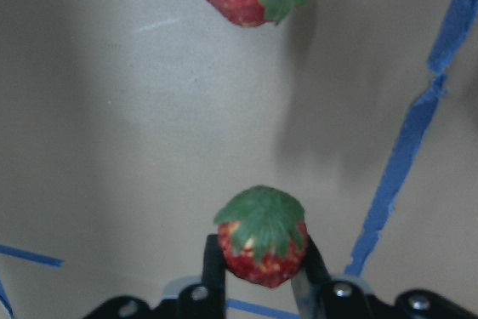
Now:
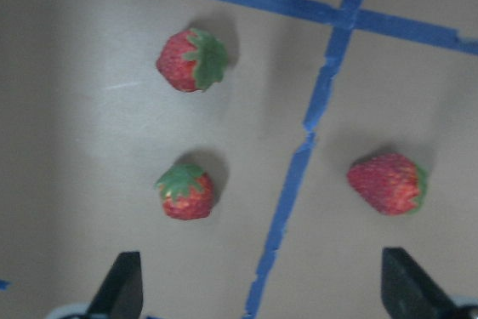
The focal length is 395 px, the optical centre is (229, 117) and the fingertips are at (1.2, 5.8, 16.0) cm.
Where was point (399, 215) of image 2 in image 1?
out of view
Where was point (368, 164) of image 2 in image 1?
out of view
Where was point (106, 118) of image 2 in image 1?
[141, 72]
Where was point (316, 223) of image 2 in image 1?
[439, 197]
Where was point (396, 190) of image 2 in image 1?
out of view
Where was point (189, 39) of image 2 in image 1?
out of view
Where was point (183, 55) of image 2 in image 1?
out of view
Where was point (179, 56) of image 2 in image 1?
out of view
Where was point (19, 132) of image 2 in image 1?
[37, 96]
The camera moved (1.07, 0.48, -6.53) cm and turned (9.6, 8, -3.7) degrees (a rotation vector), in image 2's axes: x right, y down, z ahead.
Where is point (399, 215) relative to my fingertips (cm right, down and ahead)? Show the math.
In image 1: out of view, so can't triangulate
Depth: about 23.2 cm
Right of the camera = (x - centre x) * depth / focal length = (399 - 229) * 23.2 / 395 = 10.0 cm
Down from the camera = (y - centre y) * depth / focal length = (215 - 117) * 23.2 / 395 = 5.8 cm
Offset = (right, down, depth) - fingertips = (10.0, 5.8, 23.2) - (1.2, 5.8, 16.0) = (8.8, 0.0, 7.2) cm
If I closed now, would that point be between the fingertips? no
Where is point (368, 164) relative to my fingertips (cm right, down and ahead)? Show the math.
In image 1: out of view, so can't triangulate
Depth: about 20.8 cm
Right of the camera = (x - centre x) * depth / focal length = (368 - 229) * 20.8 / 395 = 7.3 cm
Down from the camera = (y - centre y) * depth / focal length = (164 - 117) * 20.8 / 395 = 2.5 cm
Offset = (right, down, depth) - fingertips = (7.3, 2.5, 20.8) - (1.2, 5.8, 16.0) = (6.1, -3.3, 4.8) cm
If I closed now, would that point be between the fingertips? no
